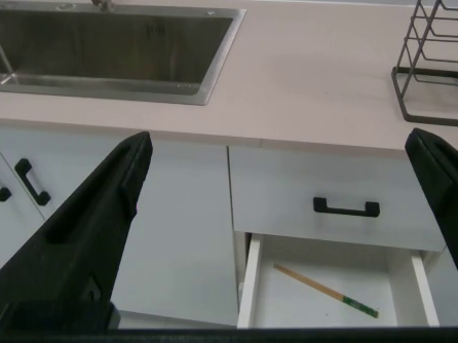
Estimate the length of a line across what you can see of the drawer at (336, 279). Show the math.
True size ≈ 32.4 cm
Endpoints: (244, 281), (426, 279)
Size in the image = √((426 - 244)² + (281 - 279)²) = 182 px
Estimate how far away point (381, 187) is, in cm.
50.4
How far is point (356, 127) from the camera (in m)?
0.464
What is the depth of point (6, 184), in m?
0.602
